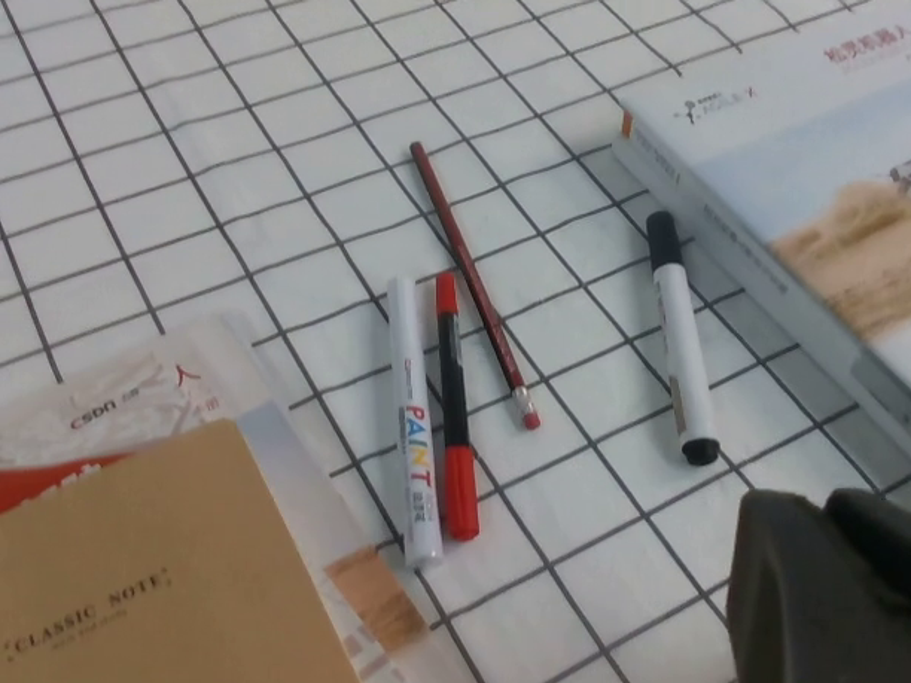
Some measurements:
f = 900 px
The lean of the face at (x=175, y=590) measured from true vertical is 87°.
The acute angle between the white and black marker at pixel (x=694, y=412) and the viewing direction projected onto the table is 3°.
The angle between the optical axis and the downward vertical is 36°.
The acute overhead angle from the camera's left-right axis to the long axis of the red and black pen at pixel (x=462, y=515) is 86°.
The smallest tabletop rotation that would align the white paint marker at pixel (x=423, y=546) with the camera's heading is 9°.
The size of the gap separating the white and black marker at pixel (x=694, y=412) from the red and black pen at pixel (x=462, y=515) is 3.6 inches.
